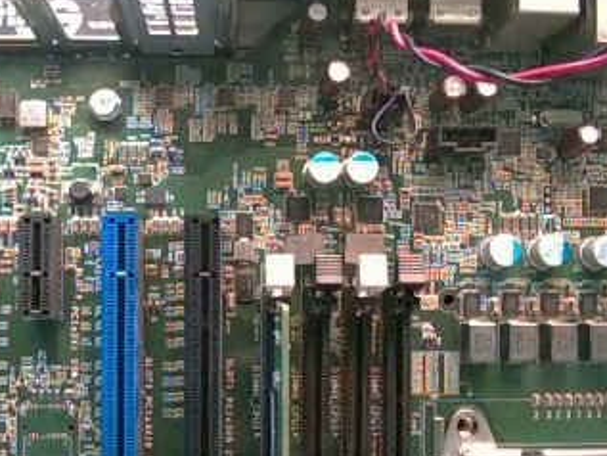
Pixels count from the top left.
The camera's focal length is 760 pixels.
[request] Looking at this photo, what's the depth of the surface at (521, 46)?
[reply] 201 mm.
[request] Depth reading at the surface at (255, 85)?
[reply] I'd say 199 mm.
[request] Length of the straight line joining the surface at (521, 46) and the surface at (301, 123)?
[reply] The distance is about 59 mm.
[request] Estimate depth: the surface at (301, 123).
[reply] Maybe 199 mm.
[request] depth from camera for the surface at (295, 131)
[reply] Approximately 199 mm.
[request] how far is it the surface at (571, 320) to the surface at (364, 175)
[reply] 67 mm
